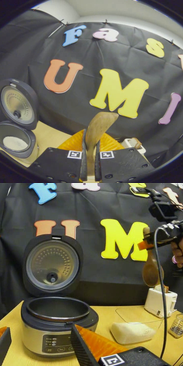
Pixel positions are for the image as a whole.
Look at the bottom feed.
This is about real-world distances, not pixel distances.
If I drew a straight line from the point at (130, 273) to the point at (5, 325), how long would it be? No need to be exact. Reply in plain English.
The distance separating the point at (130, 273) and the point at (5, 325) is roughly 73 centimetres.
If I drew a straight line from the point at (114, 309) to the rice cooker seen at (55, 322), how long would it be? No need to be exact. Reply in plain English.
The distance separating the point at (114, 309) and the rice cooker seen at (55, 322) is roughly 55 centimetres.
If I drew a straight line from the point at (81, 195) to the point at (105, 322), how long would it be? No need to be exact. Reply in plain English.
The distance separating the point at (81, 195) and the point at (105, 322) is roughly 90 centimetres.
